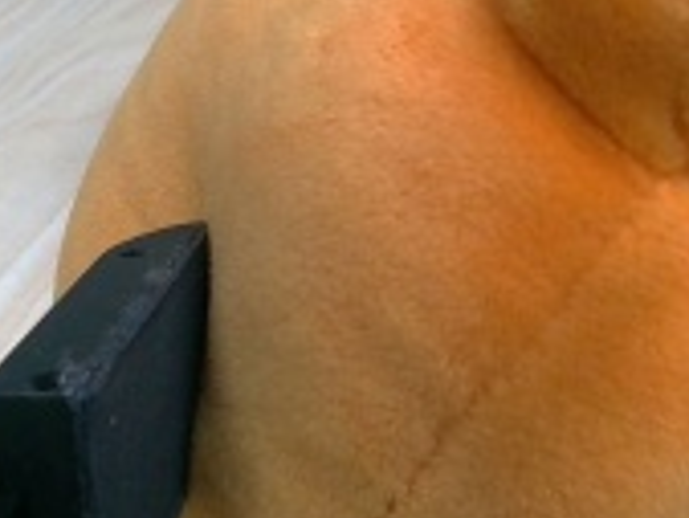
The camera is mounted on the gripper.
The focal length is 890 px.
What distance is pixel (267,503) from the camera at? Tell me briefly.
Maybe 8.1 cm.

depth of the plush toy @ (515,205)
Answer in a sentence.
That's 7.0 cm.

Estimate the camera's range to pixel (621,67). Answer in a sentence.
Pixel (621,67) sits about 6.6 cm away.

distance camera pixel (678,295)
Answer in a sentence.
The camera is 6.8 cm from pixel (678,295).

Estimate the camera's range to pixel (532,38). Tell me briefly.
Roughly 6.9 cm from the viewpoint.

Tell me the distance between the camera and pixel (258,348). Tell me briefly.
8.3 cm from the camera.

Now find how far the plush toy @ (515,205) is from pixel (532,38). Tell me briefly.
Approximately 1.3 cm.

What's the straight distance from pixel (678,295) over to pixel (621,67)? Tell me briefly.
roughly 1.8 cm

